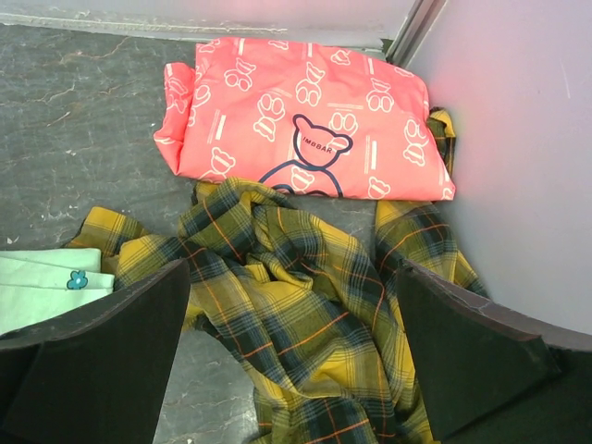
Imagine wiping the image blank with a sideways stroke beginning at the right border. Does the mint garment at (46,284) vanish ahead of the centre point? No
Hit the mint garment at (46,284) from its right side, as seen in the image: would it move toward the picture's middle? No
